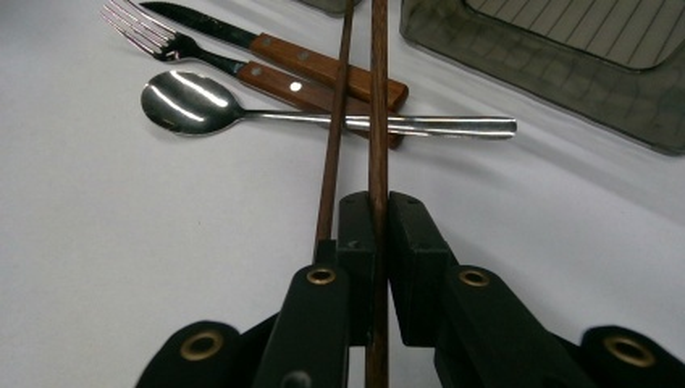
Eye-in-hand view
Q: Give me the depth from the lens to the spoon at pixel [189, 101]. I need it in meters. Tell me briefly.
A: 0.182 m or so.
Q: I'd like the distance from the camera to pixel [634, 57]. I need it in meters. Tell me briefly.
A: Roughly 0.172 m.
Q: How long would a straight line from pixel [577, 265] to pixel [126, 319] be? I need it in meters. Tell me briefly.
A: Looks like 0.181 m.
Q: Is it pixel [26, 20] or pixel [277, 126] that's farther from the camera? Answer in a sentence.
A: Pixel [26, 20] sits farther back.
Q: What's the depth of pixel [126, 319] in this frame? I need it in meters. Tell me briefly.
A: 0.143 m, roughly.
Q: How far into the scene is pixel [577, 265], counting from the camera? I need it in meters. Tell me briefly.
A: Estimated at 0.133 m.
